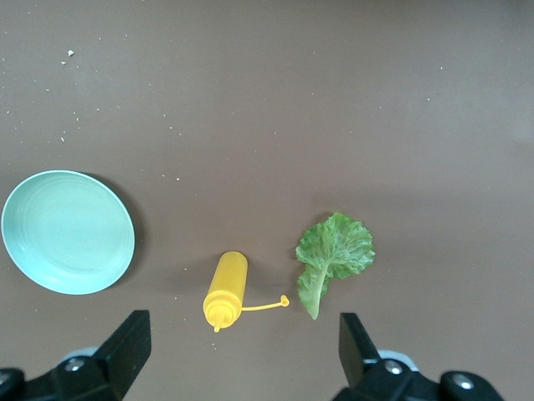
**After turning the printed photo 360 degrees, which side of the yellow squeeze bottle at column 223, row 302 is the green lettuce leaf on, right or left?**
right

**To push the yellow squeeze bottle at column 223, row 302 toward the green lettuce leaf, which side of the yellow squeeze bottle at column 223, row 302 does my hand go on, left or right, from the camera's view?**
left

